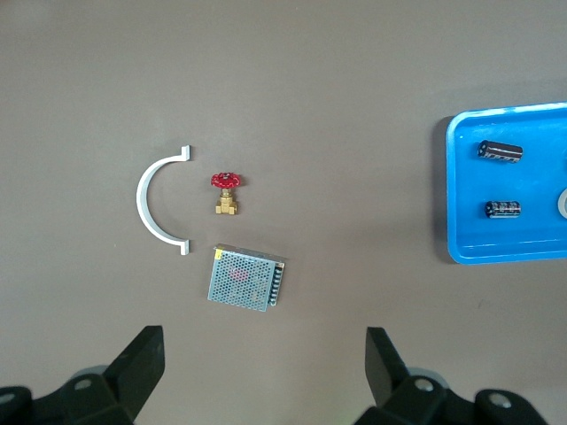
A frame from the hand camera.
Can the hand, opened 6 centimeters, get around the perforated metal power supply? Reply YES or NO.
NO
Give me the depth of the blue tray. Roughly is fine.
60 centimeters
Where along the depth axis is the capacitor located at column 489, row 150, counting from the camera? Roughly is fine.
57 centimeters
